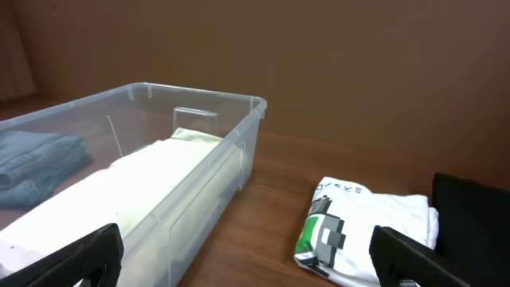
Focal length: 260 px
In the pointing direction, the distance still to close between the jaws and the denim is 24 centimetres.
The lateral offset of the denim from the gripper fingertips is 29 centimetres left.
